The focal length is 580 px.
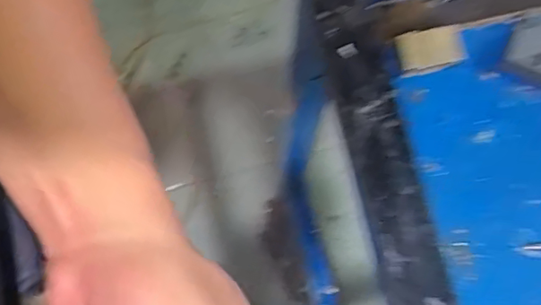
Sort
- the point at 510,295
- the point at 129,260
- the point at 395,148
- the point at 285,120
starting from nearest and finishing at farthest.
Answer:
the point at 129,260 → the point at 395,148 → the point at 510,295 → the point at 285,120

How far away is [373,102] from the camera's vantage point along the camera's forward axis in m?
0.404

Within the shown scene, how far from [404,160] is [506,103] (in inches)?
6.73

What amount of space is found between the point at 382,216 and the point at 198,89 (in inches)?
36.65

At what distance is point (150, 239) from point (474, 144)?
35.7cm

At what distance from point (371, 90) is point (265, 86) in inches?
32.89

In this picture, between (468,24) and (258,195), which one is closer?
(468,24)

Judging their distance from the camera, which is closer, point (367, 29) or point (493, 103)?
point (367, 29)

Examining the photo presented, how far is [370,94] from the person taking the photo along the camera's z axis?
407 mm

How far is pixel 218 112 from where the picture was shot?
1.256 m

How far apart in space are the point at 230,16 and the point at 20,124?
3.750ft

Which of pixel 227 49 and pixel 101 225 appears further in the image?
pixel 227 49

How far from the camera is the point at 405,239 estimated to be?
0.383 metres

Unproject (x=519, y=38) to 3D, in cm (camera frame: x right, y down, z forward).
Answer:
(21.6, -9.9, 50.1)

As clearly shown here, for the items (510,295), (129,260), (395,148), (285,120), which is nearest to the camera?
(129,260)

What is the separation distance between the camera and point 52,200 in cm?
24.4

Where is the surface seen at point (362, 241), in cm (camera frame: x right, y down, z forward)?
(18.1, 17.6, 114.2)

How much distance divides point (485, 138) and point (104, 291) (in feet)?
1.264

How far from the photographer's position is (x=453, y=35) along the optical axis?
506 mm

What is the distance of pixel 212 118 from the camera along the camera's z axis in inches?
49.73

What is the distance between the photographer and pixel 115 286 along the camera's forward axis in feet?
0.740

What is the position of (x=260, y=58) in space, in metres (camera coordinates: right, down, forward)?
(-0.023, -0.211, 1.307)

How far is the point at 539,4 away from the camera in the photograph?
1.756 ft
